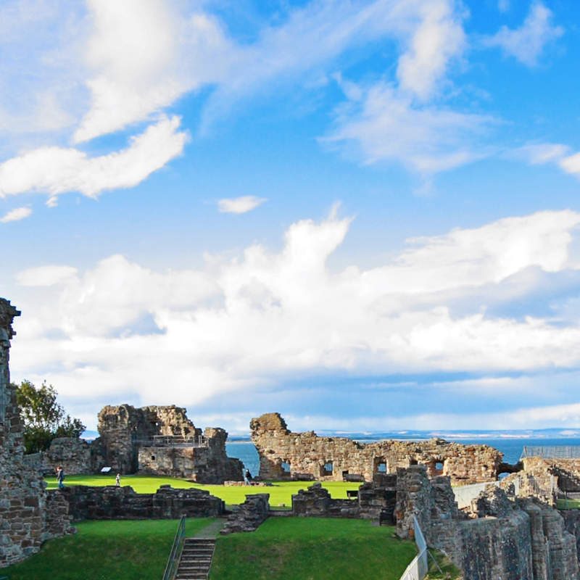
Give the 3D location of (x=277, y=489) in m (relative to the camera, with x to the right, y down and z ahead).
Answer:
(-0.69, 10.80, 45.66)

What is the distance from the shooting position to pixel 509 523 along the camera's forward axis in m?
35.3

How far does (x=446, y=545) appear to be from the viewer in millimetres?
30969

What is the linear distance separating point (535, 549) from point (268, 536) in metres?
15.8

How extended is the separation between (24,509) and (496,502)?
19.9 m

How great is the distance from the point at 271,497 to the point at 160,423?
1878 cm

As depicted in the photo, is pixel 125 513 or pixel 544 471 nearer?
pixel 125 513

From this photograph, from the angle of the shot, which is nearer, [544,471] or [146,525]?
[146,525]

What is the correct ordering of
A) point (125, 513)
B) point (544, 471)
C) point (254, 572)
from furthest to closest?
point (544, 471) > point (125, 513) > point (254, 572)

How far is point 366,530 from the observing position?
29.6 meters

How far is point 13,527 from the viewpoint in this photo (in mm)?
27422

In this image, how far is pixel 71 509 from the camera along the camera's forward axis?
32875mm

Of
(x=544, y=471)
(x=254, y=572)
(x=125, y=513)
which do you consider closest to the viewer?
(x=254, y=572)

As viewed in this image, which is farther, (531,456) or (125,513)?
(531,456)

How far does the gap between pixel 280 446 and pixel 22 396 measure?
21.5m

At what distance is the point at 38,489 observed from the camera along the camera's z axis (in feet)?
91.6

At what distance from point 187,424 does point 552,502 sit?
2393cm

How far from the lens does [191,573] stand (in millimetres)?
26281

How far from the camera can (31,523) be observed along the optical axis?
1092 inches

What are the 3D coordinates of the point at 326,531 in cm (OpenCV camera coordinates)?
(127, 841, 2928)

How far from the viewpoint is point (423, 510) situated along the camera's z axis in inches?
1180

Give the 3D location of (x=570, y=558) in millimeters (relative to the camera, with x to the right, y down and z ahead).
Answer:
(13536, 12976, 40656)

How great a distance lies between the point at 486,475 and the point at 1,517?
32.5 meters
